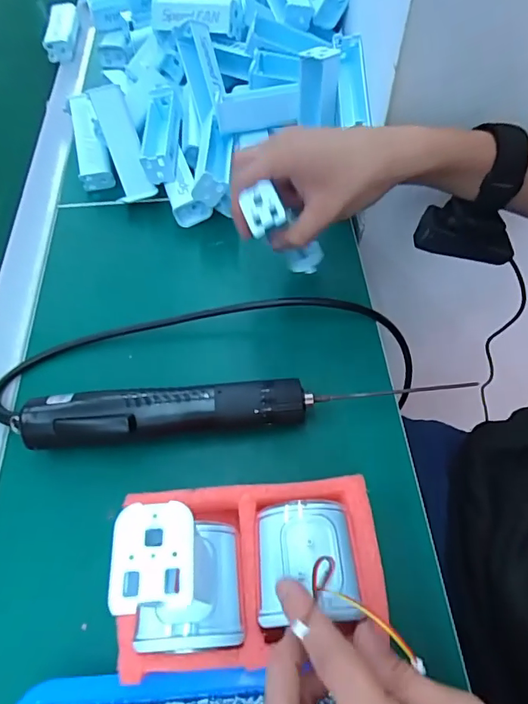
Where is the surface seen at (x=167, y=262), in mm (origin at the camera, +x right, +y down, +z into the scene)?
(-98, -90, 464)

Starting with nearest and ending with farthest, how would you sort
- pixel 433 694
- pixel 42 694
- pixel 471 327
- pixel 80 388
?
pixel 433 694 < pixel 42 694 < pixel 80 388 < pixel 471 327

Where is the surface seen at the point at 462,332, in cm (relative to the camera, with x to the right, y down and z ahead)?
(24.6, -2.4, 56.9)

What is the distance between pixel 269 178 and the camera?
1.009 ft

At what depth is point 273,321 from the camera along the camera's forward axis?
390mm

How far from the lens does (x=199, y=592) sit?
0.226m

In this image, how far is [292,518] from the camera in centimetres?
24.7

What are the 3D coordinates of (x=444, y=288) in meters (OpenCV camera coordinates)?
(0.214, -0.075, 0.545)

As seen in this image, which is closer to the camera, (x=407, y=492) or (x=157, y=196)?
(x=407, y=492)

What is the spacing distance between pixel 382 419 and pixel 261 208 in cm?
17.8

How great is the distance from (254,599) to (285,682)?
57 millimetres

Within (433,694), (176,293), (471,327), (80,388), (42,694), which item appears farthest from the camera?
(471,327)

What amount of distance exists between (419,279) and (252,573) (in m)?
0.401

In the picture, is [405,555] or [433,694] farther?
[405,555]

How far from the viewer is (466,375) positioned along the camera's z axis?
58.4 centimetres

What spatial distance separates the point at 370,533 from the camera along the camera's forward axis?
0.863 feet

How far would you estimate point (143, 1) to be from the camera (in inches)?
22.52

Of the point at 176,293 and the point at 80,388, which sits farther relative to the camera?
the point at 176,293

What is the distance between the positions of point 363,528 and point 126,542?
160mm

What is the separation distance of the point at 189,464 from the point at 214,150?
1.038ft

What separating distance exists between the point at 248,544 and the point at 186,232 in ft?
1.014

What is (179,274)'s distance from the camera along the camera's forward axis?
0.462 m

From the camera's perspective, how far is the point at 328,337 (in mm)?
394
